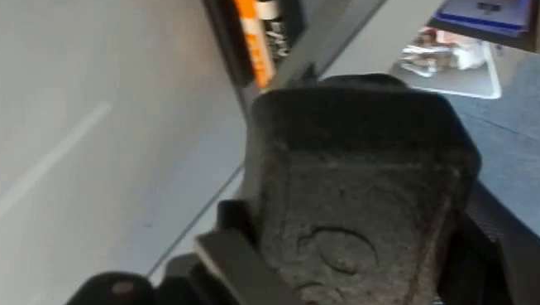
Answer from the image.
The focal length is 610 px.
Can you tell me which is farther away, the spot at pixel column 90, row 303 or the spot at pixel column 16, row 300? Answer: The spot at pixel column 16, row 300.
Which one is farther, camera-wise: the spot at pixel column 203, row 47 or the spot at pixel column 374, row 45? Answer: The spot at pixel column 374, row 45.
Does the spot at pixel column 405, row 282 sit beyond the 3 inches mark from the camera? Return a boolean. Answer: True
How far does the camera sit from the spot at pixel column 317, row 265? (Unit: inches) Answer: 6.1 inches.
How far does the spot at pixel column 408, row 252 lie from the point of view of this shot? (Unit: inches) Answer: 6.0 inches.
